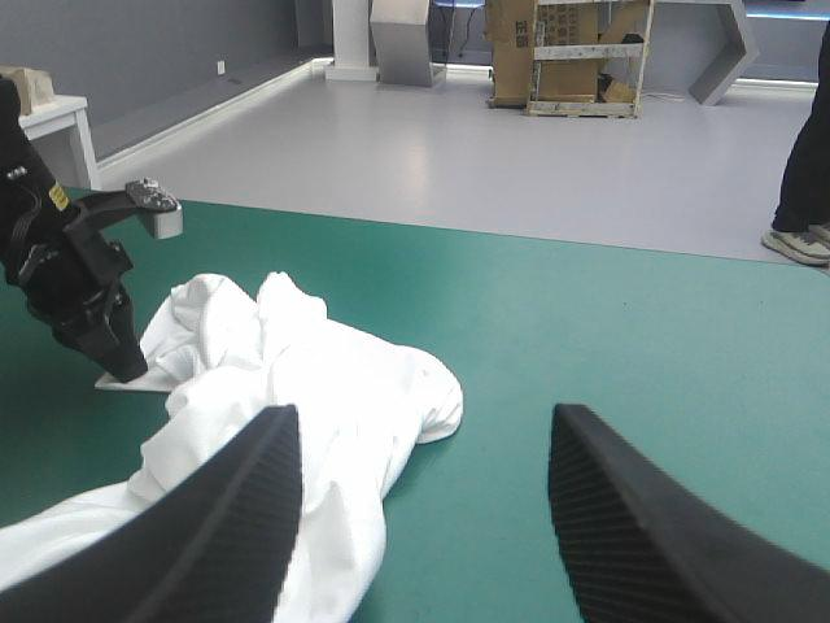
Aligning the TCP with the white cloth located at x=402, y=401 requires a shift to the left.
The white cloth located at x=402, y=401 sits 47.4 cm from the camera.
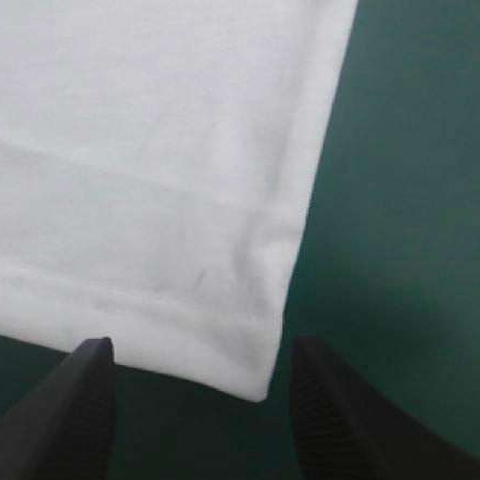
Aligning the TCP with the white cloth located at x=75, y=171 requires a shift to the left.
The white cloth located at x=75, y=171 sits 15.7 cm from the camera.
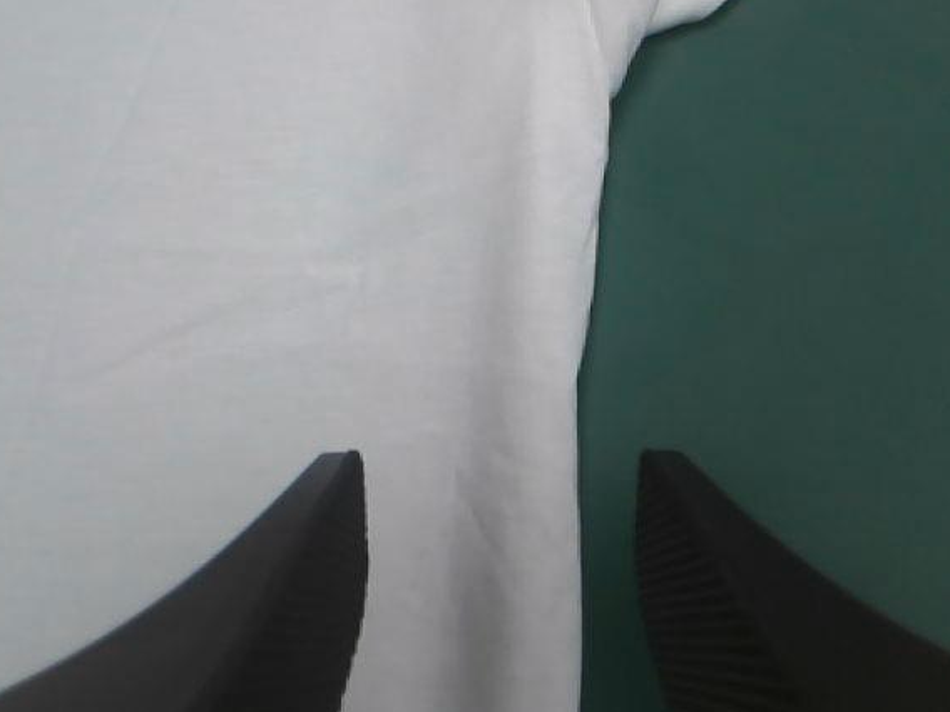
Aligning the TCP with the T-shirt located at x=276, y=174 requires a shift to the left.
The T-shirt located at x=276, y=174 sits 23.9 cm from the camera.
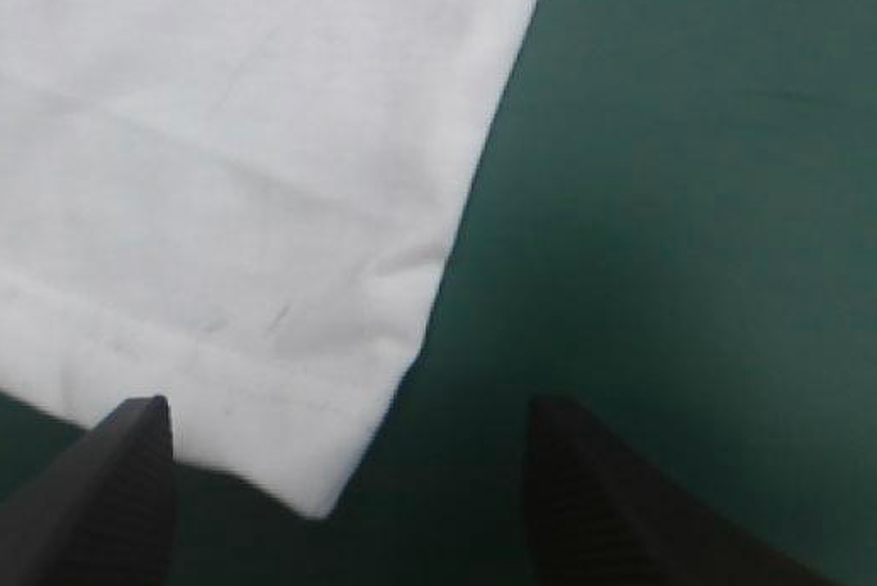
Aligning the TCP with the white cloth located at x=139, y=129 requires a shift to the left.
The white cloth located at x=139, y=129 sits 16.3 cm from the camera.
